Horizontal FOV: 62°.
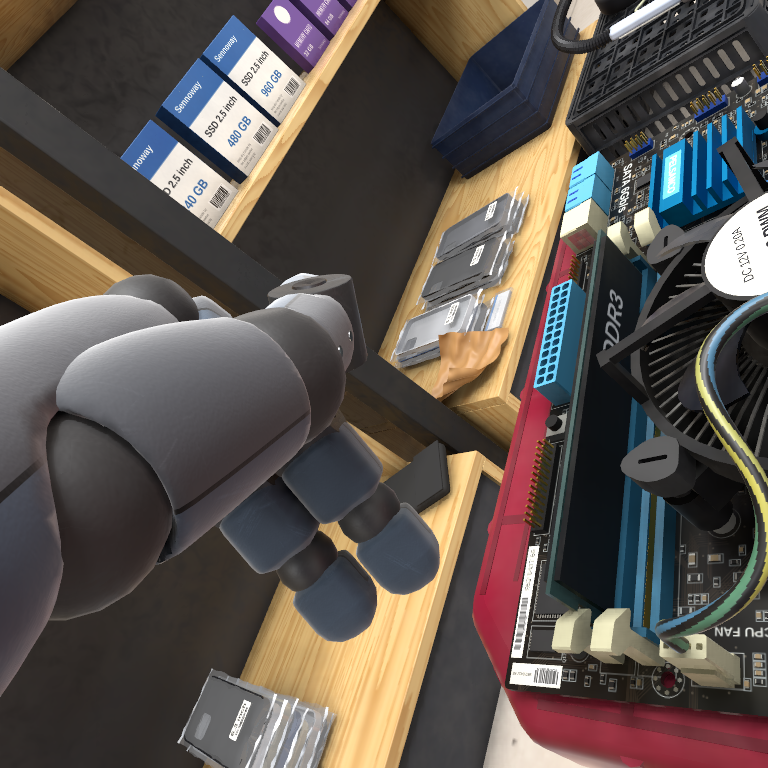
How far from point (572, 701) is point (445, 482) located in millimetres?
613

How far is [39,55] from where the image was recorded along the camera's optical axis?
91.5cm

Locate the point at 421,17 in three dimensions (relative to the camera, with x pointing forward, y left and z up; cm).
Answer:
(138.9, -8.1, 79.5)

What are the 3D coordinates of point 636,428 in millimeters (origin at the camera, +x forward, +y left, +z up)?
(201, -79, -14)

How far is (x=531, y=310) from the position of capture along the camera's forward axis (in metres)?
0.909

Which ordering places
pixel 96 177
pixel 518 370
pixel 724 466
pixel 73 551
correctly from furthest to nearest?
pixel 518 370
pixel 96 177
pixel 724 466
pixel 73 551

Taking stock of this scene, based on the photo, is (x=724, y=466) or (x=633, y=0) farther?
(x=633, y=0)

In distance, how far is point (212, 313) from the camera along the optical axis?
12.0 centimetres

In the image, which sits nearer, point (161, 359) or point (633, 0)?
point (161, 359)

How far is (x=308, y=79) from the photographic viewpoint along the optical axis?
1032mm

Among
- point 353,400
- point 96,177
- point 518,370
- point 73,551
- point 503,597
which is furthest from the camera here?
point 353,400

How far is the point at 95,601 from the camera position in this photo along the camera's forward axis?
6.9 cm

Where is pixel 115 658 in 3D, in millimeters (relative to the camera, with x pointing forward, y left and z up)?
(825, 346, -354)

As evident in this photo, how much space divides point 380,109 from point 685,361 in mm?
1277

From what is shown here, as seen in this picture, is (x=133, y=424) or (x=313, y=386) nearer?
(x=133, y=424)

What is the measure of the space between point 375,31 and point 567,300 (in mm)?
1313

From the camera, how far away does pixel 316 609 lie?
0.143 m

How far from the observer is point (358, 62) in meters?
1.304

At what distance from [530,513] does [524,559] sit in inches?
0.68

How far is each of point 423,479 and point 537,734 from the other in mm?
635

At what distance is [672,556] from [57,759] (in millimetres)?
855

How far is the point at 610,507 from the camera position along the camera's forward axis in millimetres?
182

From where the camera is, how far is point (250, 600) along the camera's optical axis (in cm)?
95.1
